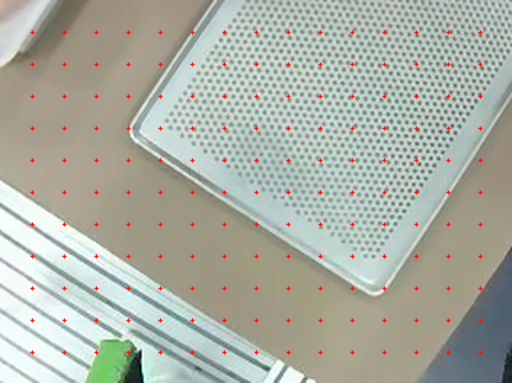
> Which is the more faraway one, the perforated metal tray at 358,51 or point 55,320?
point 55,320
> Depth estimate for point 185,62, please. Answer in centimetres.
~67.3 centimeters
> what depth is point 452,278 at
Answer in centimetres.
~70.1 centimeters
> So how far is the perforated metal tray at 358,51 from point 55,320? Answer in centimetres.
~49.9 centimeters
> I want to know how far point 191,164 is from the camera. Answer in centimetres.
~68.3 centimeters
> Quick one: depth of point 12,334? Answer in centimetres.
~84.5 centimeters
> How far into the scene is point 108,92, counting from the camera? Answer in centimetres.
~67.7 centimeters
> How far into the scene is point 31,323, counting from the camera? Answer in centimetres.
~84.3 centimeters
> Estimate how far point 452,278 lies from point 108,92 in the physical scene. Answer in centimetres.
~40.5 centimeters
